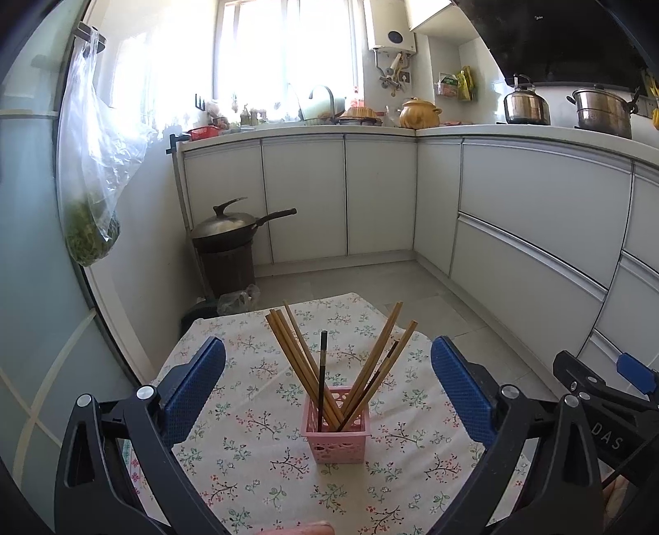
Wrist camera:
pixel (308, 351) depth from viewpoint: 30.1 centimeters
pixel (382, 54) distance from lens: 133.1 centimeters
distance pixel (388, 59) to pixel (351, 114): 72.0 centimeters
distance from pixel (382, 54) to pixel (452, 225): 140.7 centimeters
